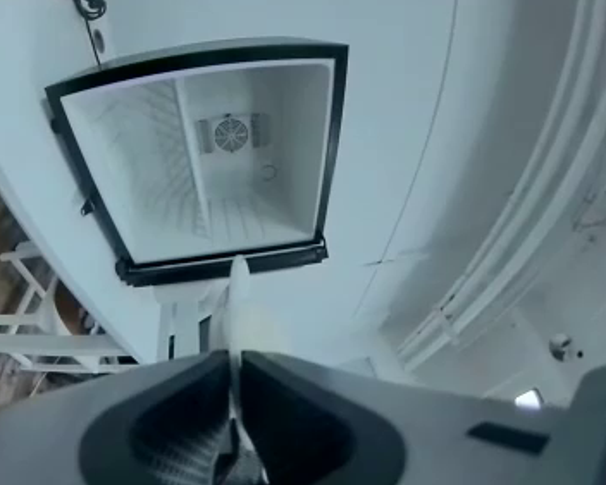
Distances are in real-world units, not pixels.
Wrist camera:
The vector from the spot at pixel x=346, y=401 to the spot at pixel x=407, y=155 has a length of 157 cm.
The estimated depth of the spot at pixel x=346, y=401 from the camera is 7 cm.
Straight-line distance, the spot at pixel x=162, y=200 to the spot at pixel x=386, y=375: 311 cm.
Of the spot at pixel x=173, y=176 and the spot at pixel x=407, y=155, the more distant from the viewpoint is the spot at pixel x=407, y=155.
